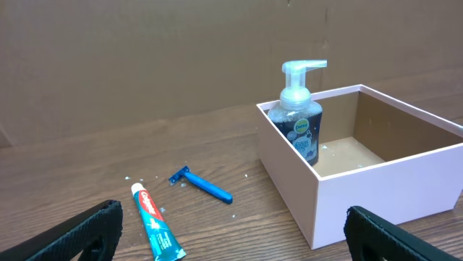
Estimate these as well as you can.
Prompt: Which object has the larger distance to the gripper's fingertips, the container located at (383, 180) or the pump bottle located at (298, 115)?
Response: the pump bottle

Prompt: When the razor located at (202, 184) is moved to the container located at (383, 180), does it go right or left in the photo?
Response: right

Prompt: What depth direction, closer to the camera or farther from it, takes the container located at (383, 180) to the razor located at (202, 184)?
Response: farther

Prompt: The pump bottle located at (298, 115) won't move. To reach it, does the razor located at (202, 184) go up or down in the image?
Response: up

